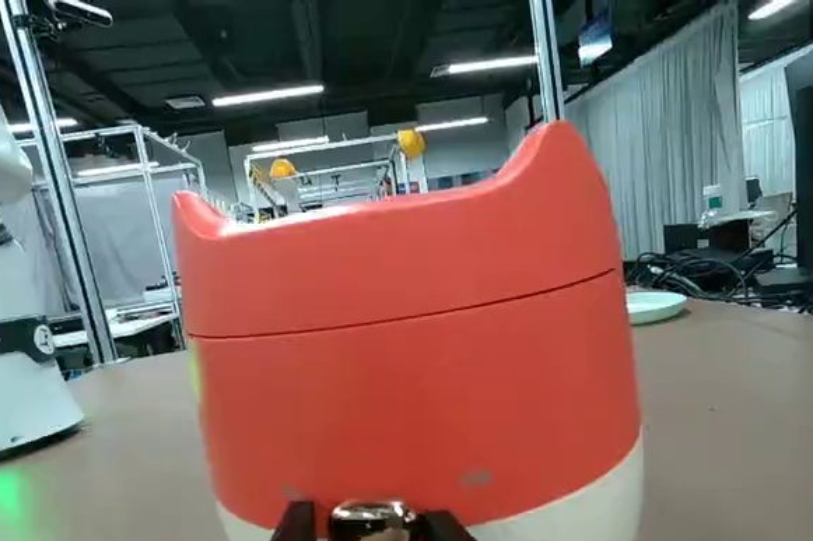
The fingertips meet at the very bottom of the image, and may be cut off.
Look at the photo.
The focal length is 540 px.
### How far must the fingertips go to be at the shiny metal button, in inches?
0.3

